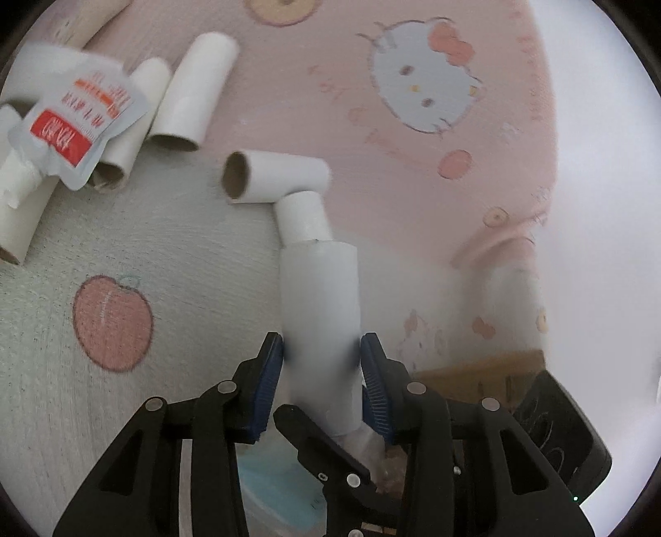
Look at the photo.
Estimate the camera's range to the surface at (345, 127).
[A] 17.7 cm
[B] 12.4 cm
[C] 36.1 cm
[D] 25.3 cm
[D] 25.3 cm
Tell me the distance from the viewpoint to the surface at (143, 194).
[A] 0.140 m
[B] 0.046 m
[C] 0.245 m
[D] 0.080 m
[A] 0.140 m
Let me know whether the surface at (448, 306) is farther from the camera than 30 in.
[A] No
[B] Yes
[A] No
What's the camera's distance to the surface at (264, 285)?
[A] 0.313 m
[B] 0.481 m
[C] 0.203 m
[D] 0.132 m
[C] 0.203 m
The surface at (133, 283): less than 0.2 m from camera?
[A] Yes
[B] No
[A] Yes
